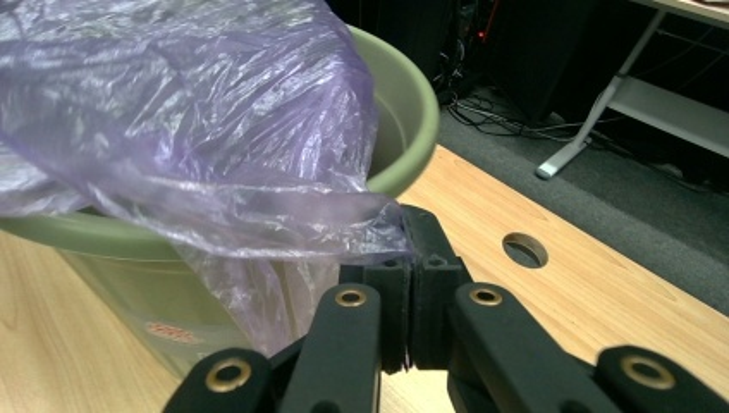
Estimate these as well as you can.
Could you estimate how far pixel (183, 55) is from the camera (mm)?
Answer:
Depth: 141mm.
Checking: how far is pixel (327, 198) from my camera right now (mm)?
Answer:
It's roughly 94mm from the lens.
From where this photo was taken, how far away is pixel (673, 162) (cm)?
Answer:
Roughly 174.7cm from the viewpoint.
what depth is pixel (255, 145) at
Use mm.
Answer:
Roughly 120mm from the viewpoint.
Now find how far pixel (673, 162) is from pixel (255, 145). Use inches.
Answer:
I'd say 87.3in.
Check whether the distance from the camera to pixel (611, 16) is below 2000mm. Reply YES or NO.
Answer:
YES
